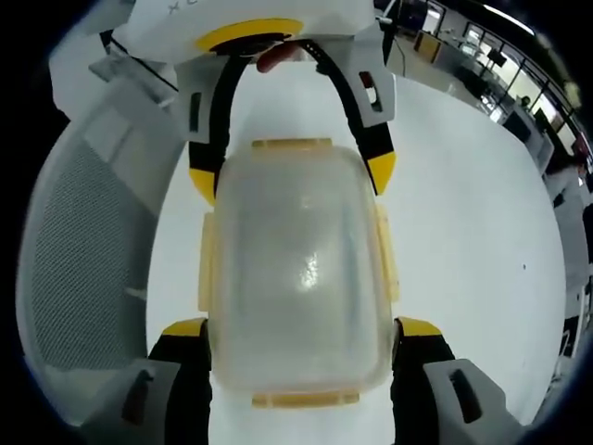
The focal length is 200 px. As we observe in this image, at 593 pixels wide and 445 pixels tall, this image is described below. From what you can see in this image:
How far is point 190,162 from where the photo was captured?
0.12 meters

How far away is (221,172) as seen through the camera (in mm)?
130

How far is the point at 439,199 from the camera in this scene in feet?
0.69

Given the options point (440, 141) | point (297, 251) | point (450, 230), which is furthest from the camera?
point (440, 141)

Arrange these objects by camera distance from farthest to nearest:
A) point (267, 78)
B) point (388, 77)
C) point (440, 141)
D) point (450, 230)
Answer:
point (267, 78) > point (440, 141) > point (450, 230) > point (388, 77)

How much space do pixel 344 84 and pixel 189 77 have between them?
83 millimetres

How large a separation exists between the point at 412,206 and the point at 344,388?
20.3cm

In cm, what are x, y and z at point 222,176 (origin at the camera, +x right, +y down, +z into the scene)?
(-5.4, -3.7, 12.8)

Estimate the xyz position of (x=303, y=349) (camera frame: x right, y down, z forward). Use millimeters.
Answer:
(2, 71, 100)

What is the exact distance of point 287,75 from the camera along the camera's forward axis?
31.1cm

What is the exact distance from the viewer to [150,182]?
0.21m

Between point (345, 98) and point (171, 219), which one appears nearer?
point (345, 98)

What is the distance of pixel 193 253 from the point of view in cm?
18.3

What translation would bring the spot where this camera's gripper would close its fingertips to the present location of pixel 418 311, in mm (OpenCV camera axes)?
(112, 31, 36)

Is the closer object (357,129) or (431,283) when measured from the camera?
(357,129)

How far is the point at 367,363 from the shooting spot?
94 mm

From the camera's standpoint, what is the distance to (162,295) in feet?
0.55

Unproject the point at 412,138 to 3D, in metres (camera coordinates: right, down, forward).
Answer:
(0.179, -0.143, 0.251)

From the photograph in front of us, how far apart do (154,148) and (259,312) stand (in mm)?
272

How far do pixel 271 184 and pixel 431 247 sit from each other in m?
0.19

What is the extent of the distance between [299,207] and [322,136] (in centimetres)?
15.6

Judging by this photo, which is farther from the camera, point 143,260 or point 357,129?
point 143,260

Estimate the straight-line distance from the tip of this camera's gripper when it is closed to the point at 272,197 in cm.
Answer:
8.2

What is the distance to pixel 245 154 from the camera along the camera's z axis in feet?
0.46

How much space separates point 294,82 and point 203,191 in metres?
0.31

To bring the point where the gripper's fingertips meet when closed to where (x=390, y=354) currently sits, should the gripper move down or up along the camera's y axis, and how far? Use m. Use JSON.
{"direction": "down", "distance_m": 0.025}

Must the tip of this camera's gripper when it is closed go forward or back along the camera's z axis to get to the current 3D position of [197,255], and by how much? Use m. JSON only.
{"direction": "forward", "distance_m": 0.055}
